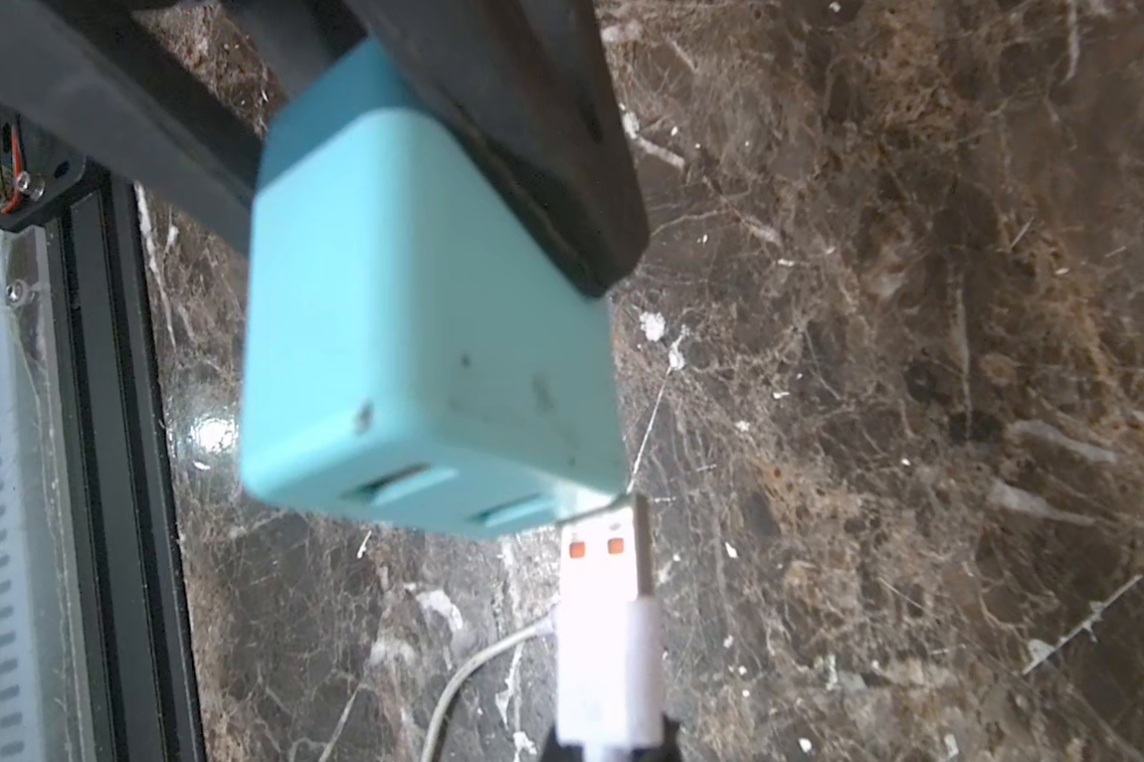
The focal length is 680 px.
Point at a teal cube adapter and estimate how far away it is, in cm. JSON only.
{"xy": [422, 353], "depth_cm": 6.0}
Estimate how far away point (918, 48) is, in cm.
19.4
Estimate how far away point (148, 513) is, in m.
0.29
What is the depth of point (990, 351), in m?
0.18
